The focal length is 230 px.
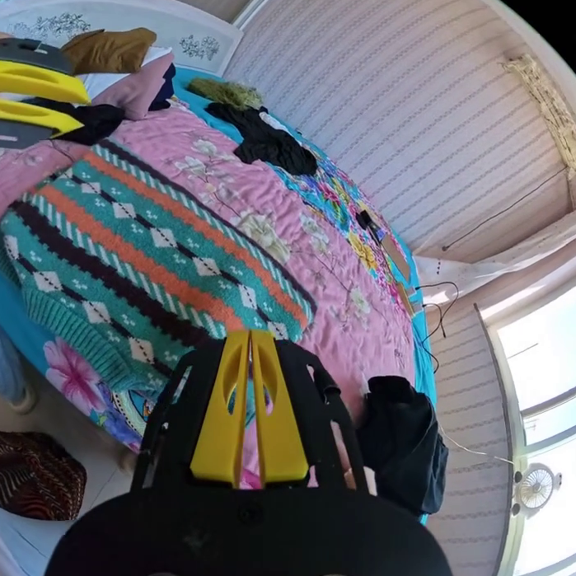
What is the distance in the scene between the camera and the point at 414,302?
3.589 ft

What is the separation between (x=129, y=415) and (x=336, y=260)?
0.698 meters

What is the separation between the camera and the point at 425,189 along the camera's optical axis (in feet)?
5.288

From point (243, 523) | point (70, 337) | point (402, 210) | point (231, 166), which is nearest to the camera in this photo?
point (243, 523)

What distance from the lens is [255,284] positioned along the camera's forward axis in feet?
1.147

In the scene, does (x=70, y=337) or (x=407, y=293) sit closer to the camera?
(x=70, y=337)

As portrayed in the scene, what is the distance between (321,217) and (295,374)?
0.881 meters

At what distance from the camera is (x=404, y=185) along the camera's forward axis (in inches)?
65.51

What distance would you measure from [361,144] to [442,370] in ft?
5.825

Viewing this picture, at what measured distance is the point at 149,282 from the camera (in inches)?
10.56

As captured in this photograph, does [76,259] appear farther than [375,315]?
No

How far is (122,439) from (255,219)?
1.862 feet

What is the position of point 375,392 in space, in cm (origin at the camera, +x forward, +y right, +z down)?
(48.7, 21.4, 23.5)

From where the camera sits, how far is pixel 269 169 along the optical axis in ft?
2.721

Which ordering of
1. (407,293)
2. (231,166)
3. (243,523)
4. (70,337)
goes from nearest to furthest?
(243,523), (70,337), (231,166), (407,293)

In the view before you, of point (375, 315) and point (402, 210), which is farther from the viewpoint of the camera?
point (402, 210)

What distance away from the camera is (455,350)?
147.9 cm

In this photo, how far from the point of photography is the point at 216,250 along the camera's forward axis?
13.20 inches

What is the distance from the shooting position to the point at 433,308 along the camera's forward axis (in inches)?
74.32

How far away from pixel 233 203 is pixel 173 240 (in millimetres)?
321

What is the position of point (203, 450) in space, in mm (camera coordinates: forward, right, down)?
(52, -23, 47)

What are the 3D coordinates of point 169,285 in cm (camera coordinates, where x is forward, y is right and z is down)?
(28.2, -15.8, -0.8)

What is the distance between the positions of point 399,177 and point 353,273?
134.2cm
